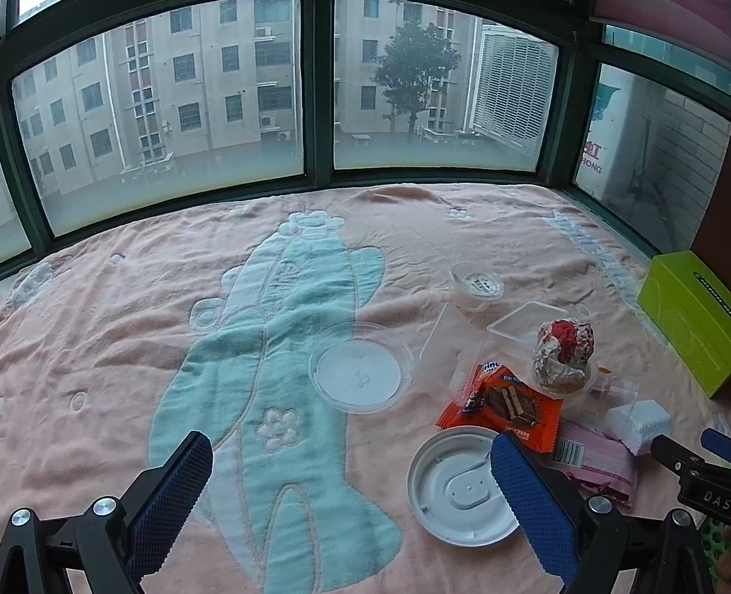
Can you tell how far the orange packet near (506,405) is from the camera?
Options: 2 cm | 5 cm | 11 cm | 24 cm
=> 24 cm
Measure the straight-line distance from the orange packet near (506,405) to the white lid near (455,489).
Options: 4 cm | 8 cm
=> 8 cm
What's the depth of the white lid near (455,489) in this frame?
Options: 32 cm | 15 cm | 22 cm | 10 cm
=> 22 cm
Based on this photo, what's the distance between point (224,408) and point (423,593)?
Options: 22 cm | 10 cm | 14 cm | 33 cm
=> 22 cm
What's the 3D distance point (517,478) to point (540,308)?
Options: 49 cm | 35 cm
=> 35 cm
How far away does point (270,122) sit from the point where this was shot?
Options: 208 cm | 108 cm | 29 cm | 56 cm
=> 56 cm
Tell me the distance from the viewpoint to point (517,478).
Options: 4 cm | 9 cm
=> 9 cm
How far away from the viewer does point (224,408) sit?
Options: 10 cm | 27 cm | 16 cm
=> 27 cm
